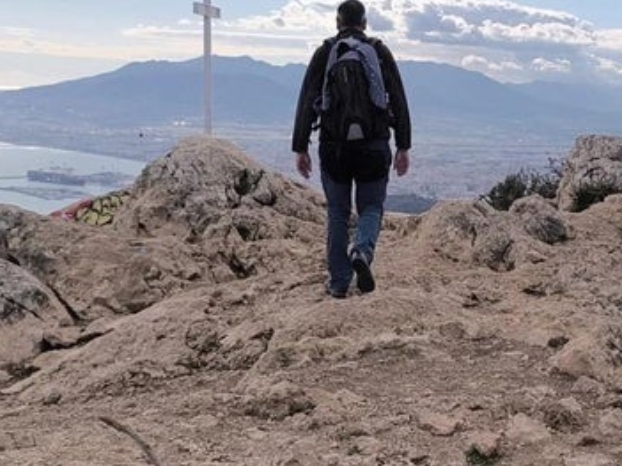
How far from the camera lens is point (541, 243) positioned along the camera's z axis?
367 inches

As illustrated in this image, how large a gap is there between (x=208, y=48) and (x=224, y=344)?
874cm

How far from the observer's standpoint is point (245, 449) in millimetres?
6013

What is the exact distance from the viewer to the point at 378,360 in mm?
7092

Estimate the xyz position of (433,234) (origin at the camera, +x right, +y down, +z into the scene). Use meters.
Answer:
(1.02, 0.02, 9.36)

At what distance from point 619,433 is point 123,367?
3.28 metres

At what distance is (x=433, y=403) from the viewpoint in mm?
6428

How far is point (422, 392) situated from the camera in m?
6.61

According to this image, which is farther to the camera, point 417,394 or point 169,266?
point 169,266

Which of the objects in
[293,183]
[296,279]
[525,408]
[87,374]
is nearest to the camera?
[525,408]

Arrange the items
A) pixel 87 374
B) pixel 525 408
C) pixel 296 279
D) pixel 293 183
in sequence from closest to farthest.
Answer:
1. pixel 525 408
2. pixel 87 374
3. pixel 296 279
4. pixel 293 183

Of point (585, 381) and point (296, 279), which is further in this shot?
point (296, 279)

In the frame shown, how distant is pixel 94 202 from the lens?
1198 cm

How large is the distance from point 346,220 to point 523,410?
220cm

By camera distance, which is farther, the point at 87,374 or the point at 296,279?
the point at 296,279

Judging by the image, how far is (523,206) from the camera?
9.95 metres

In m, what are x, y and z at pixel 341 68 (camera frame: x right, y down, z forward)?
(0.20, -1.10, 7.58)

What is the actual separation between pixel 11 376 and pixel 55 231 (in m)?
2.09

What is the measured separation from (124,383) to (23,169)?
17.8 m

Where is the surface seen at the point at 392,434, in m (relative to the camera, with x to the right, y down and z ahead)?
(0.45, 1.11, 6.05)

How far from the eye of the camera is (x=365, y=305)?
769 centimetres

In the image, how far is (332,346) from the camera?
23.8ft

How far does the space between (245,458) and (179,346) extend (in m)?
2.01
